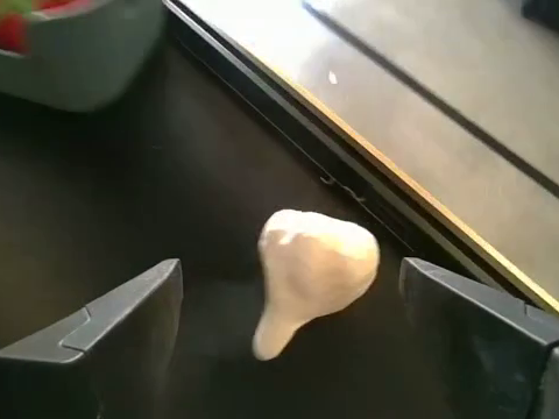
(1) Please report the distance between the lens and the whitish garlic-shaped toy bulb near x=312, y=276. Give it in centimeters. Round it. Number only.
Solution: 16
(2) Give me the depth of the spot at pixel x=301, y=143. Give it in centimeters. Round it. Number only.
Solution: 25
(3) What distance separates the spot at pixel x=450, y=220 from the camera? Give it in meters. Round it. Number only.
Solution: 0.22
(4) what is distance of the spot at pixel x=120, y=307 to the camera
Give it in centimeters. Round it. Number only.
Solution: 7
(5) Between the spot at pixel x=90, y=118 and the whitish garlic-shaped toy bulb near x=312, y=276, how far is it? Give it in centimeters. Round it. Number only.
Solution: 18
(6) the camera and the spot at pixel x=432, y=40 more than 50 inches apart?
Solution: Yes
